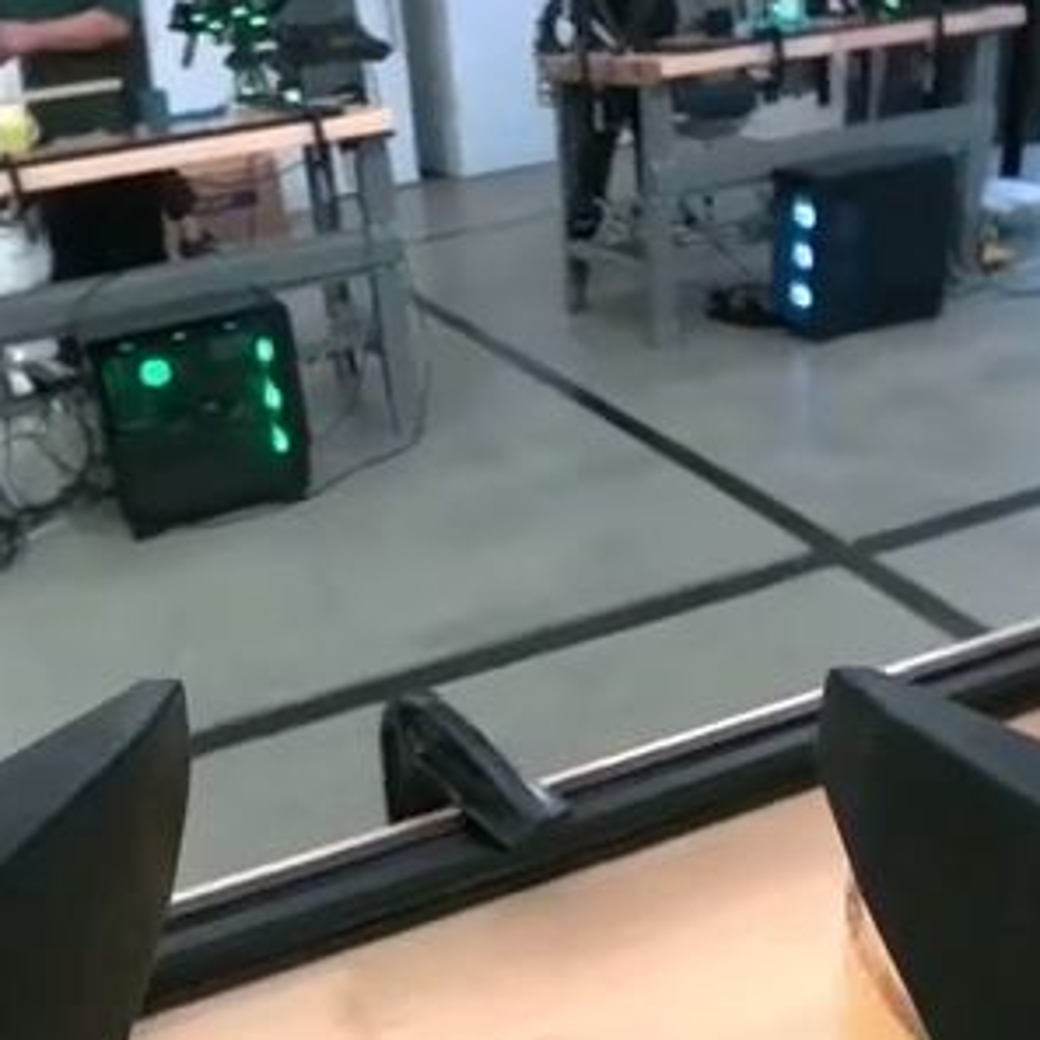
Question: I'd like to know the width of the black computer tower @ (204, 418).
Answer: 45.6 centimeters.

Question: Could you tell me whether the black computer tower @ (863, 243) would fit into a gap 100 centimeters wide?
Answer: Yes.

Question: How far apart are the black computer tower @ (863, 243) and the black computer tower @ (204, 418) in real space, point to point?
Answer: 197.5 centimeters.

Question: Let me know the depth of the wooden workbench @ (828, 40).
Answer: 314.2 centimeters.

